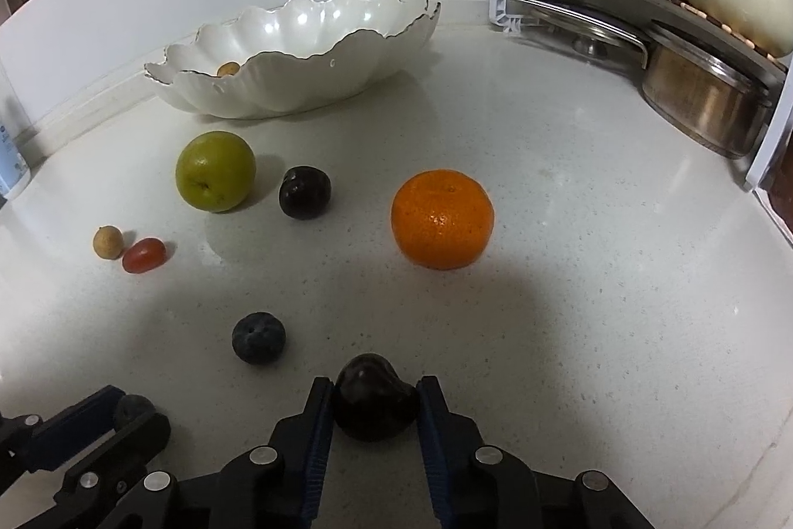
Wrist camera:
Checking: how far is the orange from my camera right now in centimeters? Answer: 14.1
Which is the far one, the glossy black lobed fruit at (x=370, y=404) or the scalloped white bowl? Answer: scalloped white bowl
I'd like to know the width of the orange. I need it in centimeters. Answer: 4.4
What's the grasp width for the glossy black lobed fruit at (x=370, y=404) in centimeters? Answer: 2.8
